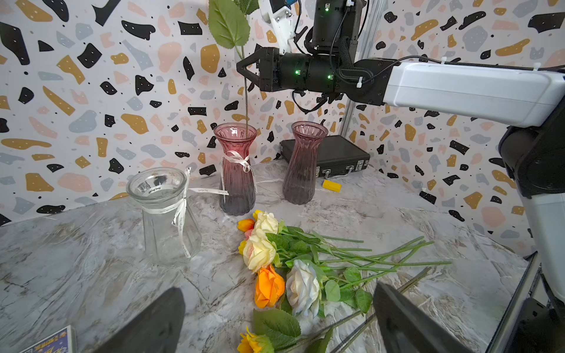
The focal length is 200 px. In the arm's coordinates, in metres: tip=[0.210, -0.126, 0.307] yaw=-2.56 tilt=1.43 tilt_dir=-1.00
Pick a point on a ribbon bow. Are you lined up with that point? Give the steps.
Ribbon bow: pixel (237, 158)
Spot straight below the gripper: below the picture
Gap right in the picture ≈ -0.082 m
Gap up in the picture ≈ 0.350 m
Picture right, in the arm's axes = (cos(yaw), sin(yaw)) = (cos(-2.56), sin(-2.56)) = (-0.836, -0.549)
Picture up, in the arm's axes = (-sin(yaw), cos(yaw)) = (0.549, -0.836)
Move = gap right * picture right + gap up * picture up = -0.082 * (-0.836, -0.549) + 0.350 * (0.549, -0.836) = (0.261, -0.248) m
Target = tip + move = (0.210, -0.126) + (0.261, -0.248) = (0.471, -0.374) m
Length of the move = sqrt(0.261^2 + (-0.248)^2) = 0.360 m
Lined up (within 0.02 m)? 0.360 >= 0.02, so no
